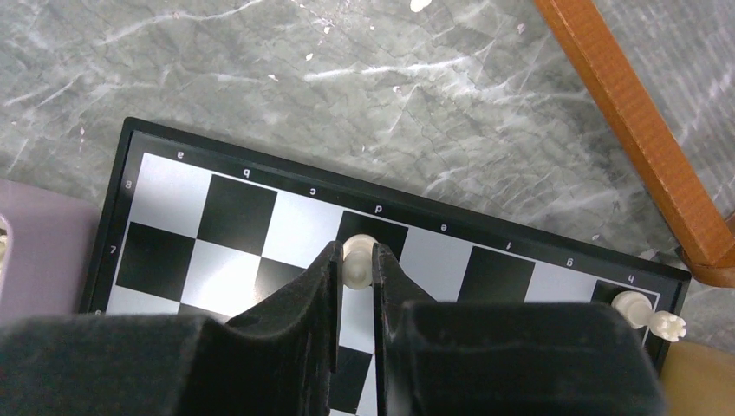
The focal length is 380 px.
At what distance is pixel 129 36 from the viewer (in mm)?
185

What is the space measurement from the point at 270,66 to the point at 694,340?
26.5 centimetres

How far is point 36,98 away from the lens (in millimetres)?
186

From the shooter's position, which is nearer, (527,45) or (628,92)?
(628,92)

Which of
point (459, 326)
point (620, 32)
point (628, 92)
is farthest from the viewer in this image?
point (620, 32)

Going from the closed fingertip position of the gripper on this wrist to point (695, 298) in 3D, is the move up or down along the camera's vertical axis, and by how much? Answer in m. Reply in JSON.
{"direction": "down", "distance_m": 0.031}

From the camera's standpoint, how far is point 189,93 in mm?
187

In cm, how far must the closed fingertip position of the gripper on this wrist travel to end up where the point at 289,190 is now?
5.0

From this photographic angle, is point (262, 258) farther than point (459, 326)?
Yes

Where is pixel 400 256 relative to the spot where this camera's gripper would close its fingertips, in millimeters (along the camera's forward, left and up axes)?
(28, -18, -5)

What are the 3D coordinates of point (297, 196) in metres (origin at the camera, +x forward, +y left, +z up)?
(0.175, 0.036, 0.005)

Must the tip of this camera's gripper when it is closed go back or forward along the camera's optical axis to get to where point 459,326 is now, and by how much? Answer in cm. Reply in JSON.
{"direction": "back", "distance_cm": 11.6}

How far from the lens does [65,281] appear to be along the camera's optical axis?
0.575 feet

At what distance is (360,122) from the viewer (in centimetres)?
19.0

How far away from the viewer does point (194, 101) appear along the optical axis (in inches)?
7.38

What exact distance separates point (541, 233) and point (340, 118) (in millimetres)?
113

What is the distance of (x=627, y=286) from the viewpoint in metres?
0.18

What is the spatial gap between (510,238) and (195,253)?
0.488ft

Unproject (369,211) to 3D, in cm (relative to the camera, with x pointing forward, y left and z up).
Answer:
(17.6, 0.2, -0.3)

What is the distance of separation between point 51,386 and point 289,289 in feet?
0.21

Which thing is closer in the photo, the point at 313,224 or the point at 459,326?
the point at 459,326

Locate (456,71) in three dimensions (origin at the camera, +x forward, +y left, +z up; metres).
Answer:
(0.189, -0.041, 0.068)

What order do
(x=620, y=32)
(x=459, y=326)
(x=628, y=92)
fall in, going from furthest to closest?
1. (x=620, y=32)
2. (x=628, y=92)
3. (x=459, y=326)

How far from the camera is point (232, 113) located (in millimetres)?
188

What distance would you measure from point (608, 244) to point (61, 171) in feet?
0.93

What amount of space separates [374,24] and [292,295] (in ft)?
0.49

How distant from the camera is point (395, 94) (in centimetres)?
18.9
